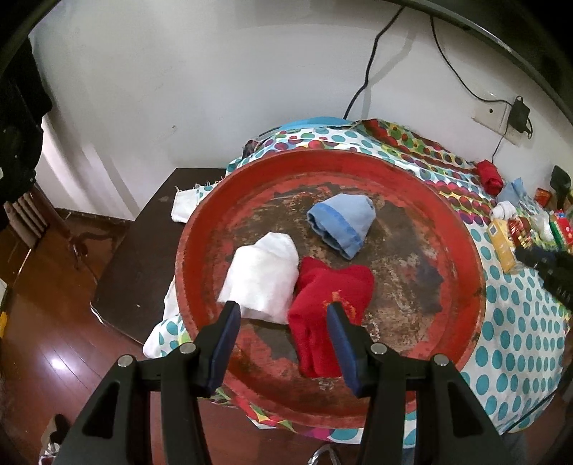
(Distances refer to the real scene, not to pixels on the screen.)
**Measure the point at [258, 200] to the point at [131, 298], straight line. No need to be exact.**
32 centimetres

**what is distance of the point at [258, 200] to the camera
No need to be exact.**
28 centimetres

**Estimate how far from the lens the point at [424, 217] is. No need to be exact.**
26 centimetres

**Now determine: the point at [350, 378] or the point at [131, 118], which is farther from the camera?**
the point at [131, 118]

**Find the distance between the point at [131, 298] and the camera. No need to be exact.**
35 centimetres

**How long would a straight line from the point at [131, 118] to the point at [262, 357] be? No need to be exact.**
72 centimetres

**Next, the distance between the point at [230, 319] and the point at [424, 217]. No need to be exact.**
28 centimetres

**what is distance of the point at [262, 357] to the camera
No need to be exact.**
17 centimetres

